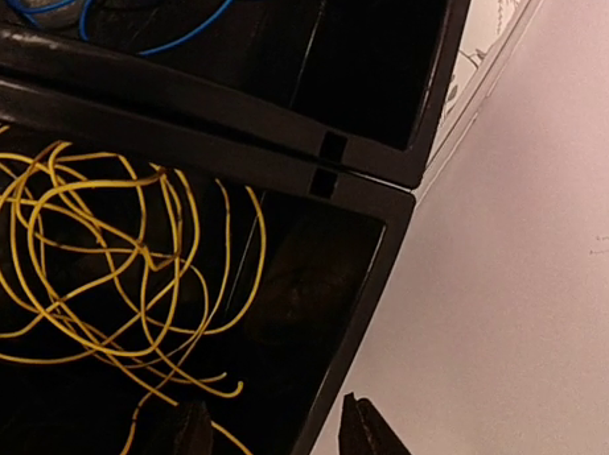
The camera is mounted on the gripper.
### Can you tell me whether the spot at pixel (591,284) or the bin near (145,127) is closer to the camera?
The bin near (145,127) is in front.

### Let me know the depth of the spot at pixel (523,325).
0.214 m or so.

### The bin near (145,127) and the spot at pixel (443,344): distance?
Somewhere around 0.208 m.

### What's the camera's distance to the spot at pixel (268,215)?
The spot at pixel (268,215) sits about 0.182 m away.

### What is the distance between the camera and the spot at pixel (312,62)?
Looks like 0.179 m.

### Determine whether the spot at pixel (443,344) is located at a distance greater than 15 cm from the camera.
Yep

